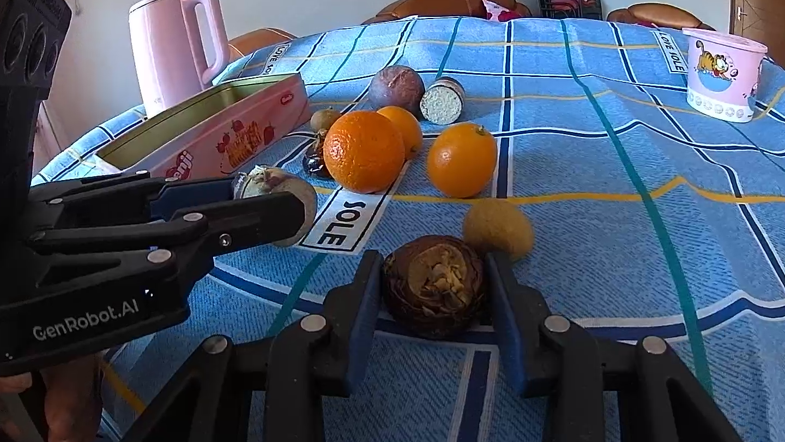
If I put my fingers on the right side of the small tan round fruit seen at (495, 224), from the camera's view, are they between the small tan round fruit seen at (495, 224) and the pink electric kettle seen at (174, 71)? No.
If the arm on the image's left takes whichever of the two is further left, which does it take, the small tan round fruit seen at (495, 224) or the pink electric kettle seen at (174, 71)? The pink electric kettle.
A horizontal line sweeps up the photo from the bottom edge. Which of the pink electric kettle seen at (174, 71) or the wrinkled dark brown fruit seen at (432, 278) does it touch first? The wrinkled dark brown fruit.
